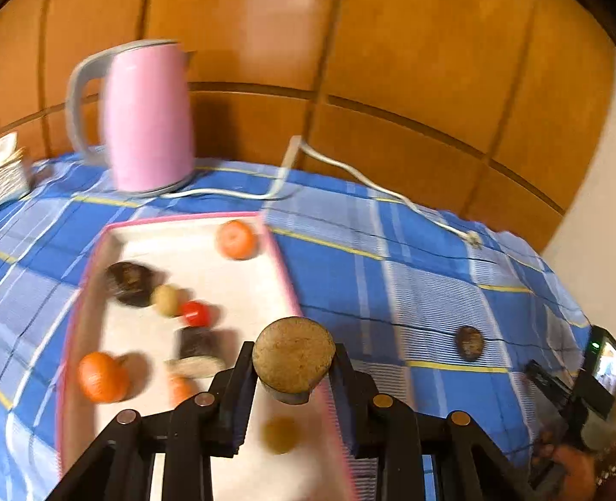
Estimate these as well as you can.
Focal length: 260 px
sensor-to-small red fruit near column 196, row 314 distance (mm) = 189
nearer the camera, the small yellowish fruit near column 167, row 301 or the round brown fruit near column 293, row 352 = round brown fruit
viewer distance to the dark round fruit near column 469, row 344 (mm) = 234
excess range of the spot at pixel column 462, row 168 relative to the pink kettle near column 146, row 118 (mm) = 206
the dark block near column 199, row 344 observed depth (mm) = 155
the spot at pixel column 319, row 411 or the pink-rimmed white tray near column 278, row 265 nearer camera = spot at pixel column 319, row 411
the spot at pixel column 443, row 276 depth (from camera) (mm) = 350
